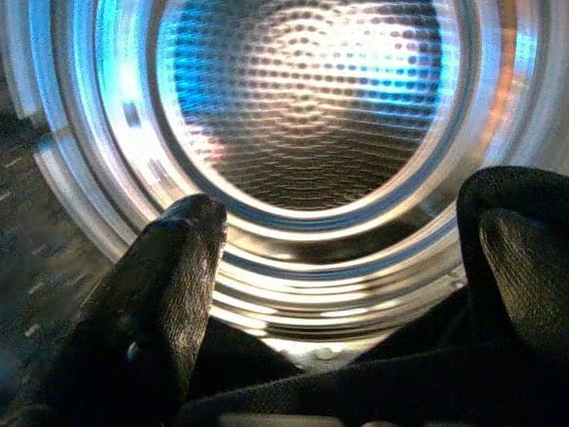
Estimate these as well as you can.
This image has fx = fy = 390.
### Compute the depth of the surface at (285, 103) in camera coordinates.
44.0cm

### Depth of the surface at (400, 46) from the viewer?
39.1cm

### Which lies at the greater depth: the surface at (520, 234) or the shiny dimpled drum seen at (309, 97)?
the shiny dimpled drum seen at (309, 97)

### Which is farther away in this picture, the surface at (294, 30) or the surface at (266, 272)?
the surface at (266, 272)

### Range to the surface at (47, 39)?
38.6cm

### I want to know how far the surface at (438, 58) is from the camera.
38.9cm

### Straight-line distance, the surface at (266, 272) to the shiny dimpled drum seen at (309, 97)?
22.1cm

